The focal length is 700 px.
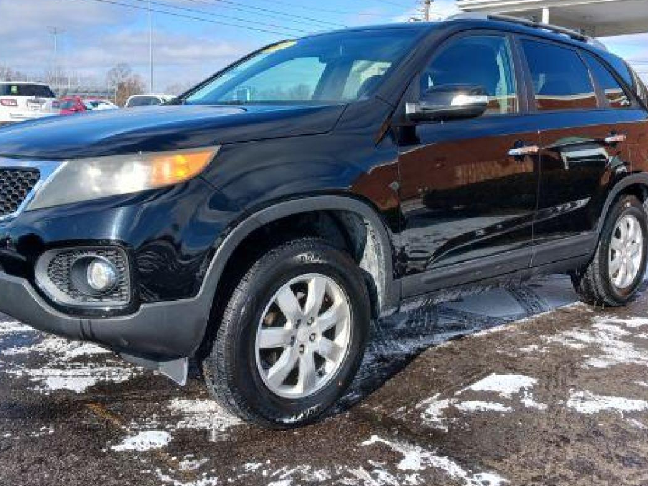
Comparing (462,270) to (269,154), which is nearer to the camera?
(269,154)

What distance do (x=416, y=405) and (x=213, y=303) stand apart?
1098mm

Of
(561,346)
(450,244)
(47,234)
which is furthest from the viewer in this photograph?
(561,346)

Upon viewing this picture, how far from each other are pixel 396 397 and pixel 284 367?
668mm

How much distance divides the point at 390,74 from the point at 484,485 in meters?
1.84

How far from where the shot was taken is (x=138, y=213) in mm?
2491

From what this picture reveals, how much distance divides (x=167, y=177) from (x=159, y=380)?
1.34 meters

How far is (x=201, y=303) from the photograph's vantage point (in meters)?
2.59

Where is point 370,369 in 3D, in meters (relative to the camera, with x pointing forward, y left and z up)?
(3.64, -0.24, -0.66)

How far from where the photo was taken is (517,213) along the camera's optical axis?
3796mm

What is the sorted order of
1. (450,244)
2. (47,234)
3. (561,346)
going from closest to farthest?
(47,234)
(450,244)
(561,346)

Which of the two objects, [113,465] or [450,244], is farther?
[450,244]

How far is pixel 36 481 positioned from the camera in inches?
99.9

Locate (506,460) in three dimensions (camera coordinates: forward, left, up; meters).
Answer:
(2.72, -0.71, -0.84)

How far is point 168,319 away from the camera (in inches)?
100

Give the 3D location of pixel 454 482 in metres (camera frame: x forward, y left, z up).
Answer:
(2.55, -0.47, -0.87)

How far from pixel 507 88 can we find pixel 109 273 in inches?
95.4

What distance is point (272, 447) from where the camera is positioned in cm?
281

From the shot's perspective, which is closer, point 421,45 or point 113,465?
point 113,465

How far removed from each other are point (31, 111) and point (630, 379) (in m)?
21.8

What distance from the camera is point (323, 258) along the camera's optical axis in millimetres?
2874

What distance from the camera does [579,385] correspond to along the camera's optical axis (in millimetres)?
3487

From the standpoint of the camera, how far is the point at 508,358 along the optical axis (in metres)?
3.85
